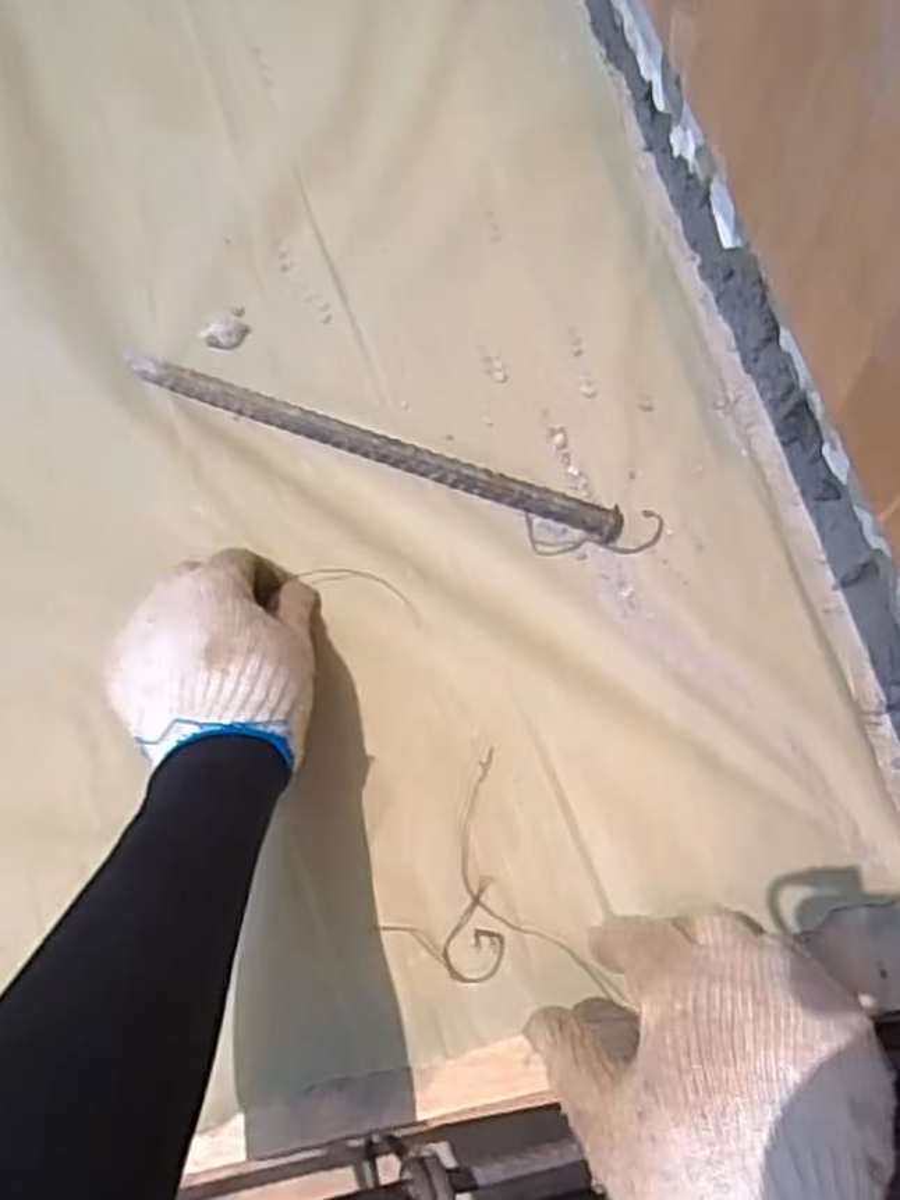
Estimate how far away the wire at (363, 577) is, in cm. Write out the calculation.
Edge pixels: (297, 574), (421, 625)
Actual span ≈ 8.0 cm
Apparent span = √((421 − 297)² + (625 − 574)²) = 134 px
Focal length ≈ 970 px
Depth = focal length × actual span ÷ apparent span = 970 × 8.0 ÷ 134 = 57.9 cm
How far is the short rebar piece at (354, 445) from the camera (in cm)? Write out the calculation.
Edge pixels: (130, 365), (621, 531)
Actual span ≈ 32.1 cm
Apparent span = √((621 − 130)² + (531 − 365)²) = 518 px
Depth = focal length × actual span ÷ apparent span = 970 × 32.1 ÷ 518 = 60.1 cm
